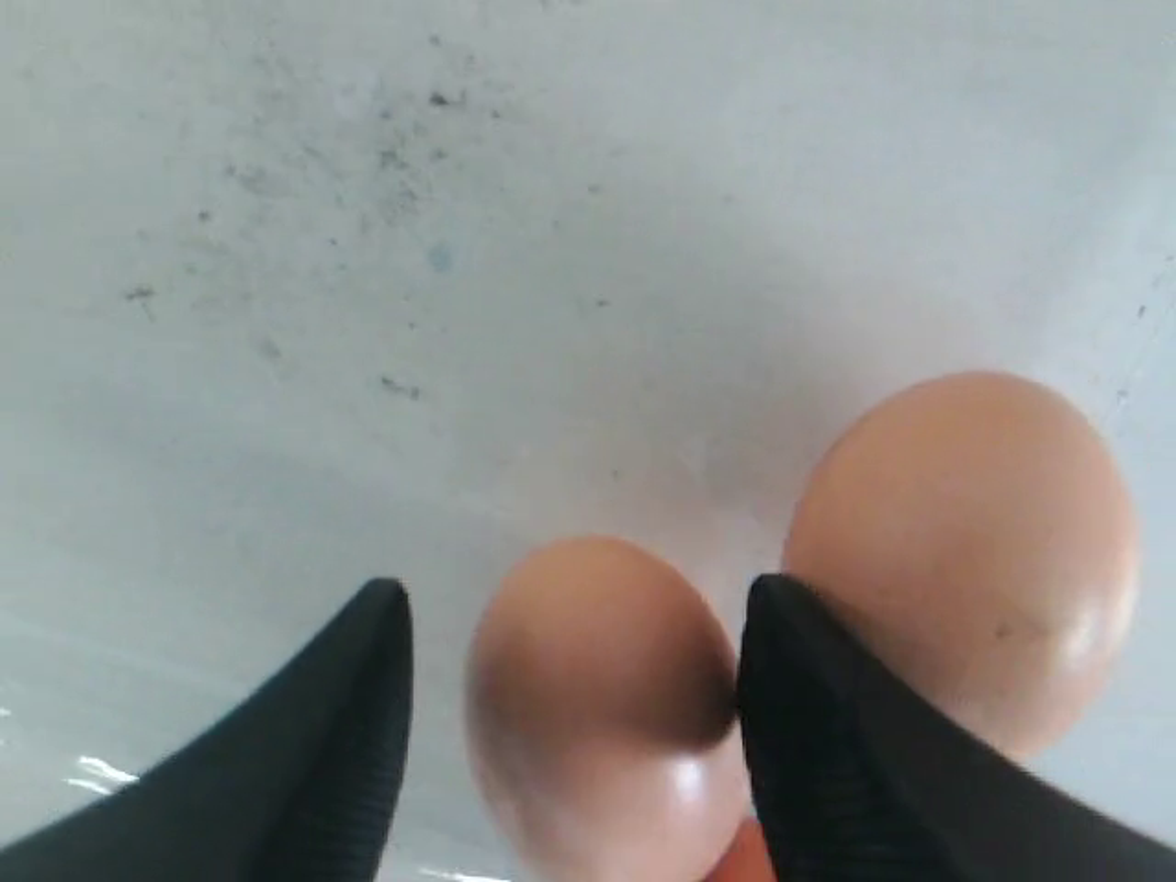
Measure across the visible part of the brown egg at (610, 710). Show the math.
Physical size ~ 3.5 cm
Endpoints: (467, 710), (734, 710)
Apparent size = 734 - 467 = 267 px
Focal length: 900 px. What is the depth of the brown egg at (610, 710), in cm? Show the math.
Depth = focal length * physical size / apparent size = 900 * 3.5 / 267 = 11.8 cm
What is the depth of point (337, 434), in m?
0.152
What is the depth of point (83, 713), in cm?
17.8
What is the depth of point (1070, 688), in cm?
10.3
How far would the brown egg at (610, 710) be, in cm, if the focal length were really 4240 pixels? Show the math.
Depth = focal length * physical size / apparent size = 4240 * 3.5 / 267 = 55.6 cm
